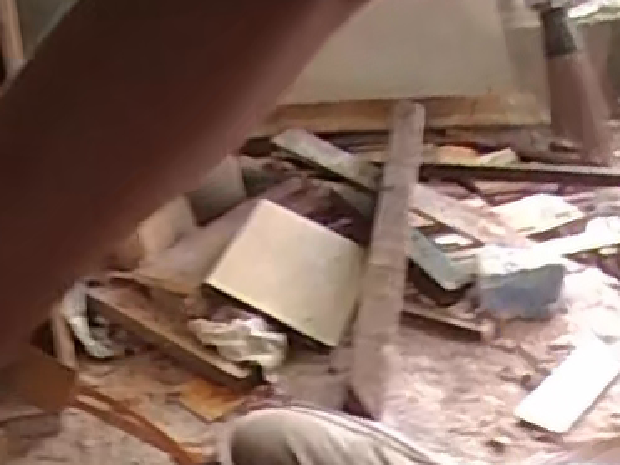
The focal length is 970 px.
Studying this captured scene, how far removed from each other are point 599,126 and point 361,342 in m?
1.099

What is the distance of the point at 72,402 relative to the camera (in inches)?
47.69

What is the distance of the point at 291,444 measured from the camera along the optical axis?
579 millimetres

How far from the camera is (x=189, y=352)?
131.9 centimetres

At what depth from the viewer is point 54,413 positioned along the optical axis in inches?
47.28

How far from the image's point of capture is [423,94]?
179.6cm

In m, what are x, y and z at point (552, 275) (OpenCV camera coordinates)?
(0.365, 0.065, 1.471)

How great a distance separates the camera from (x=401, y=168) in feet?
5.281

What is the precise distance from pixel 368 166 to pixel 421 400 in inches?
22.95

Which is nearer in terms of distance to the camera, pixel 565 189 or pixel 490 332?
pixel 490 332

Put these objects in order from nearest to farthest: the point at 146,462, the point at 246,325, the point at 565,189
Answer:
the point at 146,462 → the point at 246,325 → the point at 565,189

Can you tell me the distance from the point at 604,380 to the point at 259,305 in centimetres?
48.5

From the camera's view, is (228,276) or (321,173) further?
(321,173)

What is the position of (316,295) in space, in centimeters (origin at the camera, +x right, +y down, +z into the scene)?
(1.0, 9.4, 145.2)

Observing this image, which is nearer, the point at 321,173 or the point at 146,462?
the point at 146,462

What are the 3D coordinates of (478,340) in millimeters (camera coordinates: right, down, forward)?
(240, 154, 1384)

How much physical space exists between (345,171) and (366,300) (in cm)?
41.9

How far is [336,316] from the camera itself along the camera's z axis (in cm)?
145.2

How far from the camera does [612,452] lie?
113.2cm

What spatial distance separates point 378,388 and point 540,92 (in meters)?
0.921

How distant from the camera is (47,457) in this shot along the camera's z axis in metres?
1.162

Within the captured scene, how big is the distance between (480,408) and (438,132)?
0.705 meters

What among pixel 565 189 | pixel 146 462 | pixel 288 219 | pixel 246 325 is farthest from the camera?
pixel 565 189
